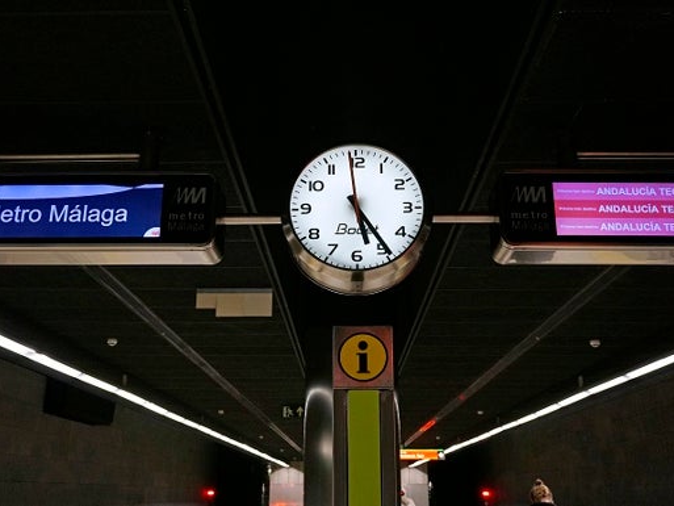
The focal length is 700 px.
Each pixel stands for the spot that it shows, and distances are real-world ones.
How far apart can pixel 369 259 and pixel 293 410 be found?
26.8 feet

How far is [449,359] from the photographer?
9450 mm

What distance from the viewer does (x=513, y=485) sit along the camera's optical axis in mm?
17040

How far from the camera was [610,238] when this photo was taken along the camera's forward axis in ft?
9.02

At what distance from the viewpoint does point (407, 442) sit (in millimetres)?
21886

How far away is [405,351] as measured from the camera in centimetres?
918

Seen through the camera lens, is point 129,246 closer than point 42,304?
Yes

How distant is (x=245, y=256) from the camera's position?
214 inches

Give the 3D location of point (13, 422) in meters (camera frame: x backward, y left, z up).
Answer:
(-8.10, 3.68, -1.93)

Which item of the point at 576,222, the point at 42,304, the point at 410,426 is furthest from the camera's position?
the point at 410,426

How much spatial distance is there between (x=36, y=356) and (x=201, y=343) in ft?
6.01

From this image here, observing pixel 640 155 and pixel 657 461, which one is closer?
pixel 640 155

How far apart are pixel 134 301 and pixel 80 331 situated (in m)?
1.59

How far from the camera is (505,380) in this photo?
432 inches

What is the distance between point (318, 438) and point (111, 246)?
2.36m

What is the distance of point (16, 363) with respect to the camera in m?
8.16

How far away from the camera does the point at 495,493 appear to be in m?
19.3

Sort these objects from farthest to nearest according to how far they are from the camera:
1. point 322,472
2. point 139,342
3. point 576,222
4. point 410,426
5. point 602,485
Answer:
point 410,426, point 602,485, point 139,342, point 322,472, point 576,222

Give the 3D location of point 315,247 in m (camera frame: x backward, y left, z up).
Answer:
(-2.86, 0.09, 0.02)

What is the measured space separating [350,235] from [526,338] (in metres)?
5.82

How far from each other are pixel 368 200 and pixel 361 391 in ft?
3.29

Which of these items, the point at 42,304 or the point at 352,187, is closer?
the point at 352,187

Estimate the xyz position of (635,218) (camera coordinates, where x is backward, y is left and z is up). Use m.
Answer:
(-2.81, -1.22, 0.14)
